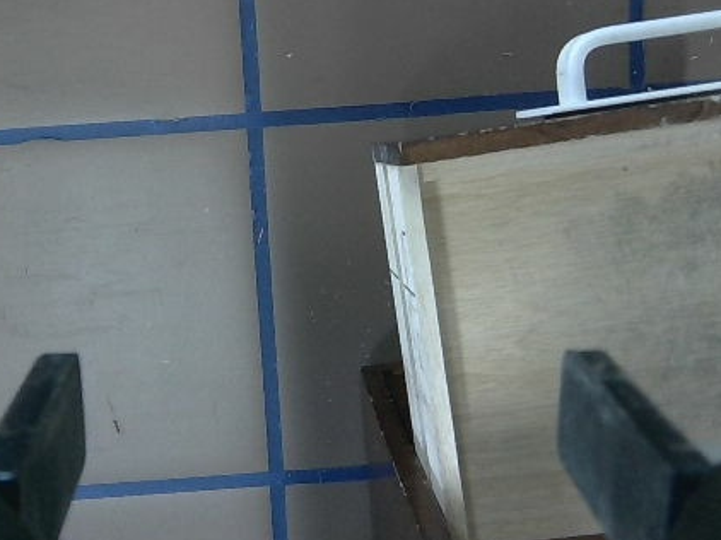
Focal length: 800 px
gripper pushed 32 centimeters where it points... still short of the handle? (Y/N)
N
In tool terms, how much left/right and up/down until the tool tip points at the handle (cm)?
Right by 18.4 centimeters and up by 6.2 centimeters
